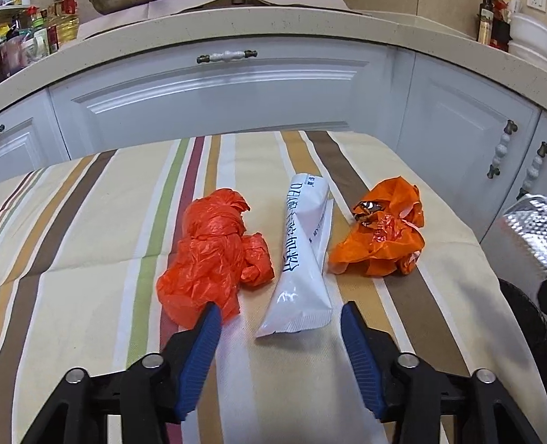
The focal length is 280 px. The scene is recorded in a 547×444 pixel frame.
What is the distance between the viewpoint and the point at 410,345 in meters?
0.130

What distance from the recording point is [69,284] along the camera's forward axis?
0.530 feet

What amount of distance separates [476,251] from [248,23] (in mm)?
523

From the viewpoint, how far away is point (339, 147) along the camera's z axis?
31.3 cm

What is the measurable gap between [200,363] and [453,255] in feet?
0.626

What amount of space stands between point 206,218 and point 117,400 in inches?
4.14

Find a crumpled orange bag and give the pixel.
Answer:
(384, 232)

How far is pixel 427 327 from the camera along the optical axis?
0.138 meters

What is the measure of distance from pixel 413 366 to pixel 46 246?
285 millimetres

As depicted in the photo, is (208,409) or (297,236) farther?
(297,236)

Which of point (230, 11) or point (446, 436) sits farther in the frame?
point (230, 11)

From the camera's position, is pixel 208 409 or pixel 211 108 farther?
pixel 211 108

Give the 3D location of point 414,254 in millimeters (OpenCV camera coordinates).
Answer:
(90, 20, 159)

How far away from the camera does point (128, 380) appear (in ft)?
0.207

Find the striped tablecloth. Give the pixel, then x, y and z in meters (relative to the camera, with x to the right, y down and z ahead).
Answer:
(57,237), at (-0.204, 0.010, 0.201)

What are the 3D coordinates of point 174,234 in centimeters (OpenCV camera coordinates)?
(-7.6, 0.9, 20.2)

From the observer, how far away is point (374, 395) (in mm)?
65

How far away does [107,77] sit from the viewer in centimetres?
42.2

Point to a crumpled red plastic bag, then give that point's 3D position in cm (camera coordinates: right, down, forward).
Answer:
(209, 255), at (-3.1, 1.6, 13.2)

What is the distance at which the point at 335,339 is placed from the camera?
137 millimetres

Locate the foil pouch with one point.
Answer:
[531, 232]

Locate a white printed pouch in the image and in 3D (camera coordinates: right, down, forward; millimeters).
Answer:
(304, 259), at (16, 19, 140)
